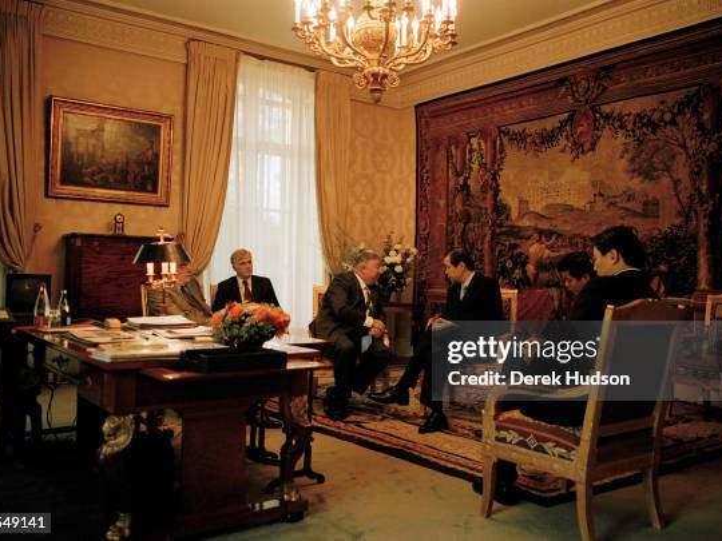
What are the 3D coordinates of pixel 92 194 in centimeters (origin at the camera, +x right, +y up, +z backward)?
(-299, 85, -740)

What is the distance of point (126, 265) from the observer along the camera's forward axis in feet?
23.1

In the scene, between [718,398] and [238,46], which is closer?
[718,398]

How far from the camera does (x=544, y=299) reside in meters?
7.14

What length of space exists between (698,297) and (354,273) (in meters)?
3.24

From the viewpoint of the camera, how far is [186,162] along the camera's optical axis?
26.1ft

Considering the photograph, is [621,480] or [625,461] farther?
[621,480]

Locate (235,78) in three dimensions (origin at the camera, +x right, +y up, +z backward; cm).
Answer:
(-155, 239, -826)

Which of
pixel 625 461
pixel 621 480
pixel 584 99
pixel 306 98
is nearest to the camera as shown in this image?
pixel 625 461

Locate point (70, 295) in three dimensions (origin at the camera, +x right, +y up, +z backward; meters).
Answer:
(-3.05, -0.27, -6.95)

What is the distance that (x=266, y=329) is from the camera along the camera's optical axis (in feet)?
10.3

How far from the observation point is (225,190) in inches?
322

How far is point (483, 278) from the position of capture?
18.7ft

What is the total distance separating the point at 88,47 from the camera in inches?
291

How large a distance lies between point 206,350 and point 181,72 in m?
5.91

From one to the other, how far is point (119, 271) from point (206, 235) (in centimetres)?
131

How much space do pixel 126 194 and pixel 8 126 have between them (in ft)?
4.49

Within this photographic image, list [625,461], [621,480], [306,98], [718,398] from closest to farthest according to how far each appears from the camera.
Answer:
[625,461] → [621,480] → [718,398] → [306,98]

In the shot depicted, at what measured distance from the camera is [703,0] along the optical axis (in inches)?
246

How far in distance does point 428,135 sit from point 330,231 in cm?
200

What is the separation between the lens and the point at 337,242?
9.13 metres

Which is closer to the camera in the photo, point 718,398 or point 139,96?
point 718,398

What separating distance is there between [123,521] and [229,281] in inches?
144
